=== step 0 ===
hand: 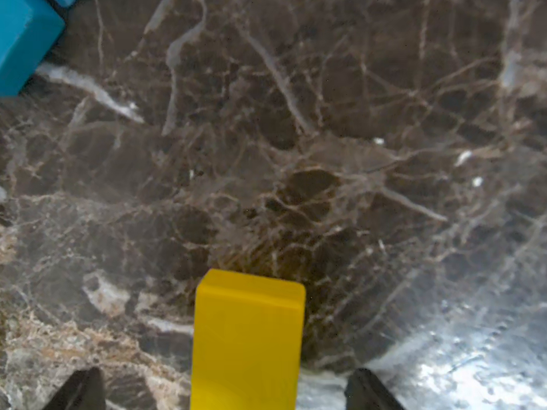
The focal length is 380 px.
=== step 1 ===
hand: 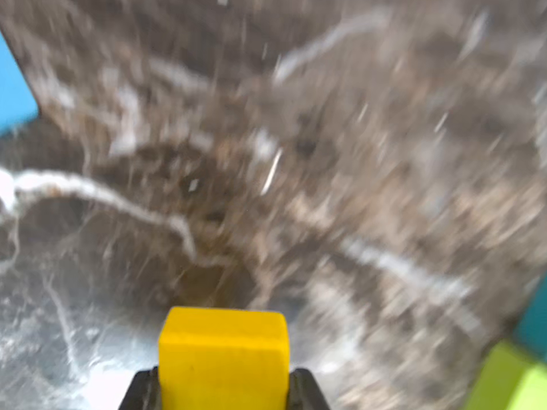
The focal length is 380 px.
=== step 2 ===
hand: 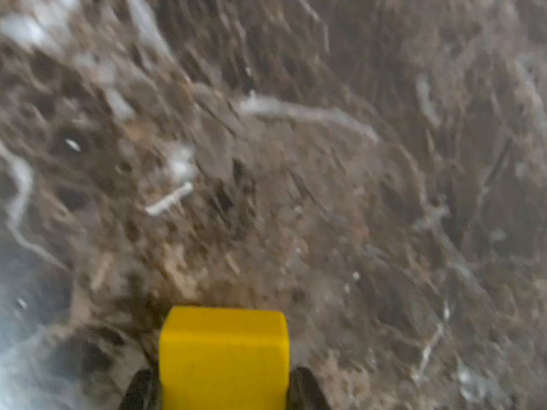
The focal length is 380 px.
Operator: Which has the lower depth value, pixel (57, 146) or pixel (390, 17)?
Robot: Pixel (57, 146).
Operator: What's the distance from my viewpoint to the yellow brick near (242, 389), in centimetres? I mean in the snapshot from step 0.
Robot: 9.7 cm.
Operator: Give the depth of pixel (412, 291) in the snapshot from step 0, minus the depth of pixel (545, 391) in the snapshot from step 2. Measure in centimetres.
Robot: -4.4 cm.
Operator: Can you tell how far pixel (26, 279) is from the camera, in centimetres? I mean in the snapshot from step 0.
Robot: 12.5 cm.
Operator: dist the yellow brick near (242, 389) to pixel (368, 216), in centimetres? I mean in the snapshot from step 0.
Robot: 5.3 cm.
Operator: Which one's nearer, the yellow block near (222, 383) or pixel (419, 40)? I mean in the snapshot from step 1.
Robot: The yellow block near (222, 383).
